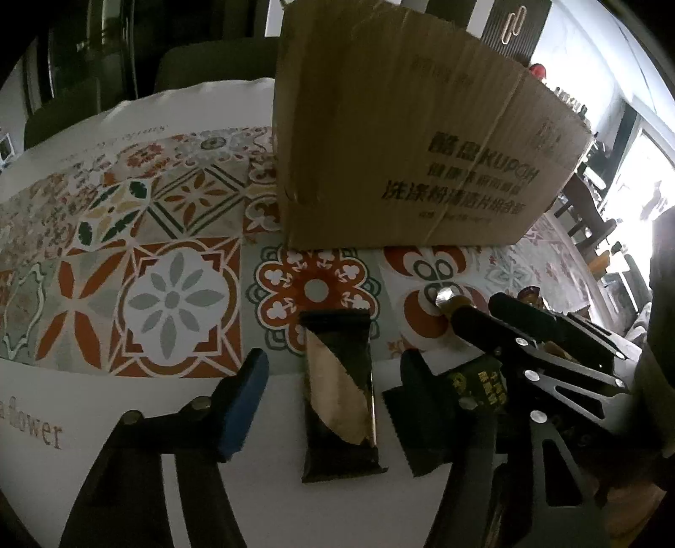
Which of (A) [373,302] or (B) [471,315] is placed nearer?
(B) [471,315]

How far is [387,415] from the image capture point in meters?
0.12

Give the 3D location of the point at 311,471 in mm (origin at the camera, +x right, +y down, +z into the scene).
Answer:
(-11, 85, 98)

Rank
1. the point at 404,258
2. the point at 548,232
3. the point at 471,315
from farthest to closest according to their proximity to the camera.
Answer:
the point at 548,232
the point at 404,258
the point at 471,315

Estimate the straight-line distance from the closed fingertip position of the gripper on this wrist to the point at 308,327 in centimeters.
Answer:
2.0

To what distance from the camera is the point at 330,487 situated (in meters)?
0.10

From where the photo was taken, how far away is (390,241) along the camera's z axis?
0.576 ft

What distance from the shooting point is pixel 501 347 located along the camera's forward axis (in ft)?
0.34

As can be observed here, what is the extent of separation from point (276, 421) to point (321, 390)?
1.11 inches

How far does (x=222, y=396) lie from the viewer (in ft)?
0.25

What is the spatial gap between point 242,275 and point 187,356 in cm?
6.1

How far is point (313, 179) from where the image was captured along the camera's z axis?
0.12 m

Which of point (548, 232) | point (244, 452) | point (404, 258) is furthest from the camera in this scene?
point (548, 232)

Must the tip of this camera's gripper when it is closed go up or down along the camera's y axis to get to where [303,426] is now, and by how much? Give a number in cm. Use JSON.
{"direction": "down", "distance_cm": 3.4}

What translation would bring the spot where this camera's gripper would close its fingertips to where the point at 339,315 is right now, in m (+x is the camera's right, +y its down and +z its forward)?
(0.003, -0.019, 0.012)

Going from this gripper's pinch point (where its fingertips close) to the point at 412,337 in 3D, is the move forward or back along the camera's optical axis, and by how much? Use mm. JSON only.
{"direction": "forward", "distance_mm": 22}

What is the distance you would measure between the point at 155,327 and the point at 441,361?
0.571ft

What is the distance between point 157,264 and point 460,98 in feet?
0.66

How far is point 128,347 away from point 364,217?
0.536 feet

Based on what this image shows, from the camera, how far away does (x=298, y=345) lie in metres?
0.14

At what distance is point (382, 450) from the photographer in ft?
0.37

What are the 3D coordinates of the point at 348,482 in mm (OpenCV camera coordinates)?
(7, 97, 102)

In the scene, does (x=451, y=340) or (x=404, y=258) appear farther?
(x=404, y=258)

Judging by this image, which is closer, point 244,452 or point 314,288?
point 244,452

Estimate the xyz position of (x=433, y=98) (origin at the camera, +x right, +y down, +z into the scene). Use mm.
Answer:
(44, -83, 86)

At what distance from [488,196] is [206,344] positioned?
0.20 metres

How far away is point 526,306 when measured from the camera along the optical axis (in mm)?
136
